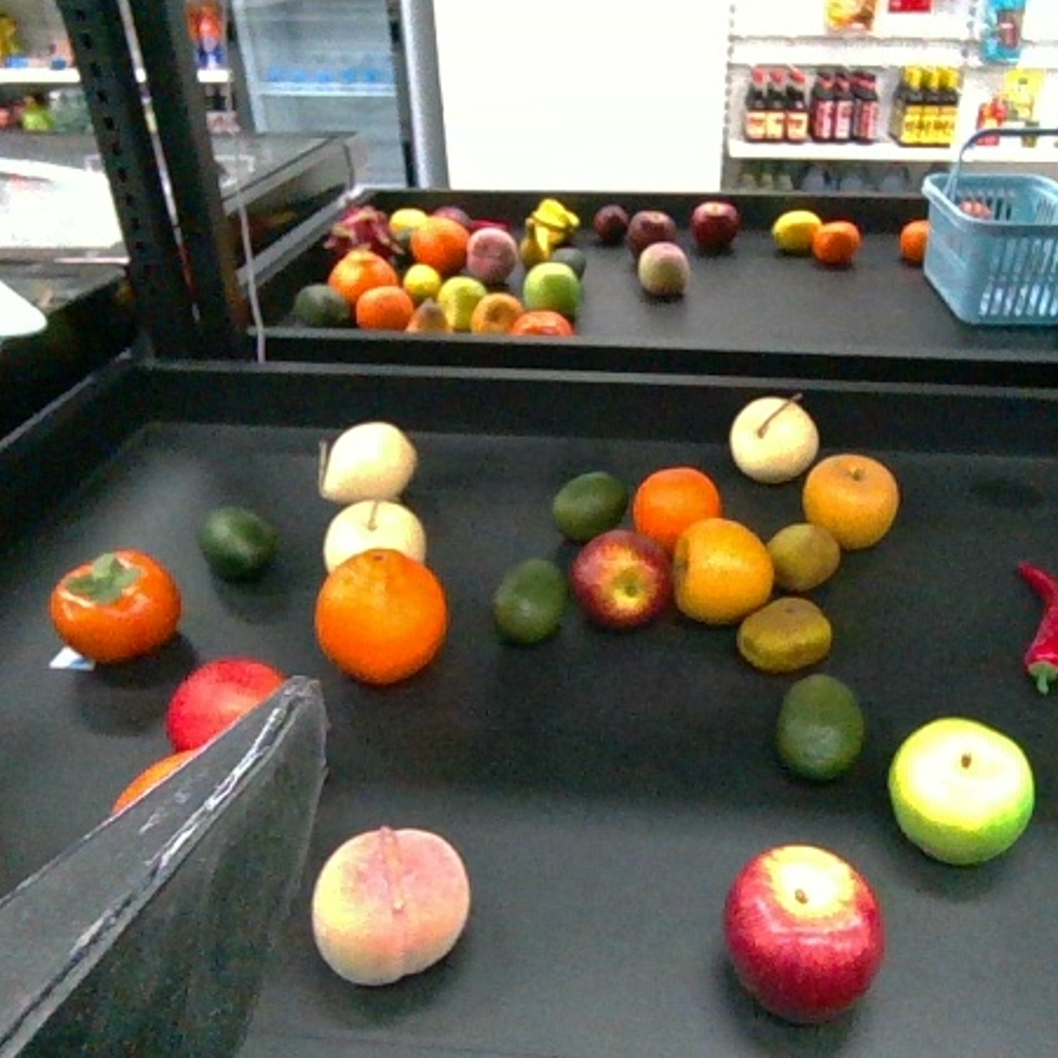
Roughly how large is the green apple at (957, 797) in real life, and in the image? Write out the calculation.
Physical span ≈ 8.6 cm
Endpoints: (929, 854), (992, 728)
Span in the image = √((992 - 929)² + (854 - 728)²) = 141 px
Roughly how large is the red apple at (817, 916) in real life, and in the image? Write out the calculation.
Physical span ≈ 8.2 cm
Endpoints: (745, 989), (859, 874)
Span in the image = √((859 - 745)² + (989 - 874)²) = 162 px
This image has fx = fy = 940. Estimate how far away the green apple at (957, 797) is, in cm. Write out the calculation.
Distance = focal length · physical span / span in the image = 940 · 8.6 / 141 = 57.3 cm
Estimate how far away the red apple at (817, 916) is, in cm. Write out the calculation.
Distance = focal length · physical span / span in the image = 940 · 8.2 / 162 = 47.6 cm
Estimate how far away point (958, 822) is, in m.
0.546
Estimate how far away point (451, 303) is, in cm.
135.5
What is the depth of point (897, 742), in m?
0.664
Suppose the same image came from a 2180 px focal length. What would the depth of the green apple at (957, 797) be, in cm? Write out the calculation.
Distance = focal length · physical span / span in the image = 2180 · 8.6 / 141 = 133.0 cm
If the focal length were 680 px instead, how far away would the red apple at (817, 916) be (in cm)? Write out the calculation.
Distance = focal length · physical span / span in the image = 680 · 8.2 / 162 = 34.4 cm
